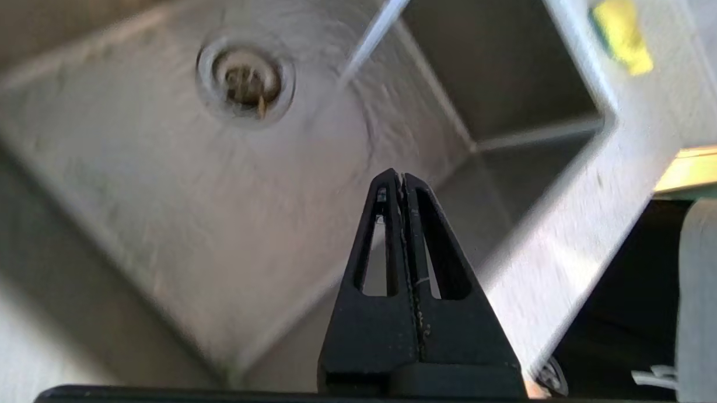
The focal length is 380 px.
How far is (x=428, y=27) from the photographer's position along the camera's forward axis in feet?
1.827

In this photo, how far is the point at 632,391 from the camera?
25.71 inches

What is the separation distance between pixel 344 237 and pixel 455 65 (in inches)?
12.06

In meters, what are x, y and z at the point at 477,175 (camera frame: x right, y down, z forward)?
(0.173, -0.038, 0.543)

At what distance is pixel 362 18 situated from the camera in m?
0.590

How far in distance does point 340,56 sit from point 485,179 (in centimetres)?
28.1

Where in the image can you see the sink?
(164, 193)

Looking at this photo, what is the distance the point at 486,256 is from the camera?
373mm

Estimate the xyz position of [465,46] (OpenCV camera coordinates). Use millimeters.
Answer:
(152, -220, 525)

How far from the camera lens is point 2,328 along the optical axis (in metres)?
0.211

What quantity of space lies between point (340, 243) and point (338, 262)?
2.7cm

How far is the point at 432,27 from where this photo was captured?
21.64 inches

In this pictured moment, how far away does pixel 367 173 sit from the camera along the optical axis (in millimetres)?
556

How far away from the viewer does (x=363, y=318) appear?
76 millimetres
